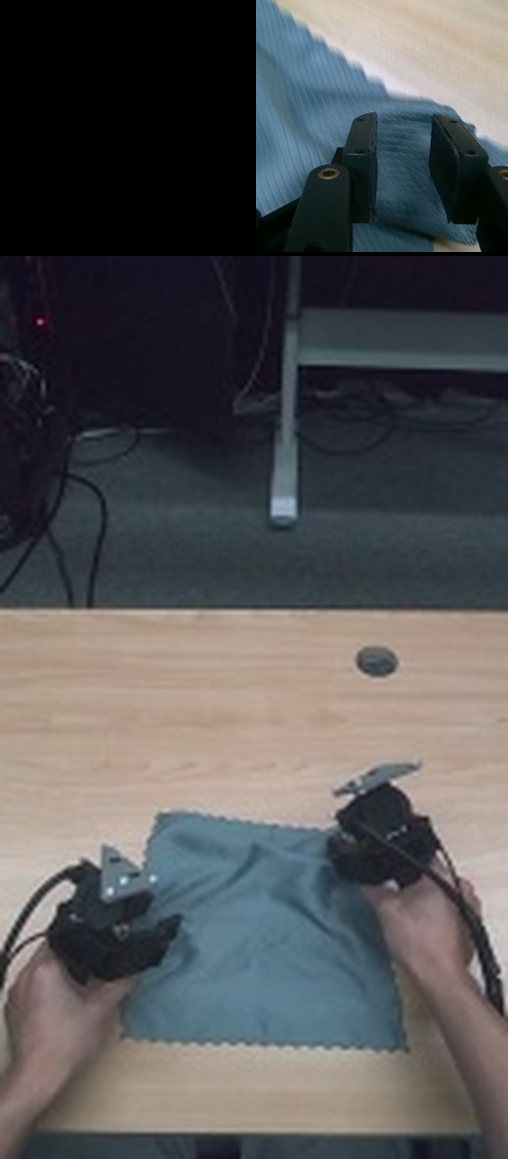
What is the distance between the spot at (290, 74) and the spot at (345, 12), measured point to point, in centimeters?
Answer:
5.9 centimetres
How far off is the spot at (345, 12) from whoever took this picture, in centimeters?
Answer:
14.7 centimetres
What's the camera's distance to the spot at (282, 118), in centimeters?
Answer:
10.1 centimetres
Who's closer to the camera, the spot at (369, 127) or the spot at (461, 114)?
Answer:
the spot at (369, 127)
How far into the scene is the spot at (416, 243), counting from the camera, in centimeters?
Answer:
8.9 centimetres
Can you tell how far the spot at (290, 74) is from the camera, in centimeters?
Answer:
11.2 centimetres
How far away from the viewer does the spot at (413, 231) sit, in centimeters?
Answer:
9.1 centimetres
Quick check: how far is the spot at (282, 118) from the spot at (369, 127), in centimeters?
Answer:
3.8 centimetres
